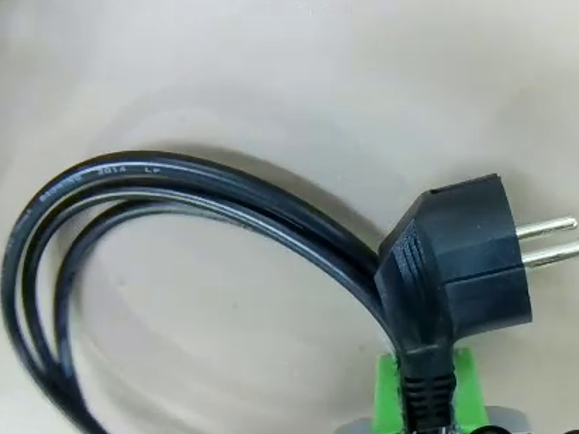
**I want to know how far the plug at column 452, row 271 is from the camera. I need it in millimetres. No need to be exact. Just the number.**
116

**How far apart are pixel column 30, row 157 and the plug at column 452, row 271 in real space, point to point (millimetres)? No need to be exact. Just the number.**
146

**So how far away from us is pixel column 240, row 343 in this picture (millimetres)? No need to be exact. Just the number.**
179

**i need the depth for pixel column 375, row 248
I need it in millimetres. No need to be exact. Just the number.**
155

